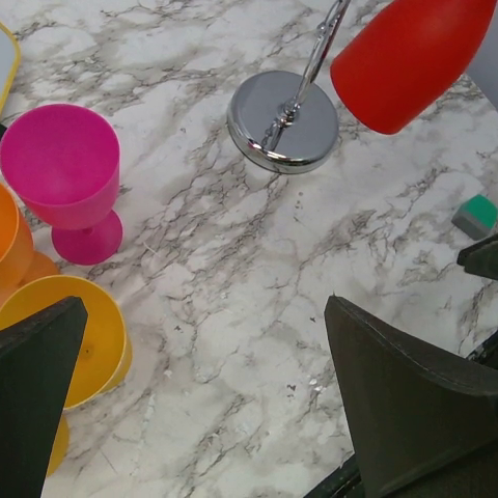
If this photo were printed on thin paper, held up to a light and viewed from the back, on which side would the yellow cup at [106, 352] be: right or left?
right
Where would the yellow cup land, top or bottom, once the image is given a quarter-turn clockwise?
top
Scanning this image right to left, as in Arabic, would you reach the pink goblet after or before the centre?
after
A hand reaching in from which edge of the photo is less likely to knock the pink goblet, right or left?
right
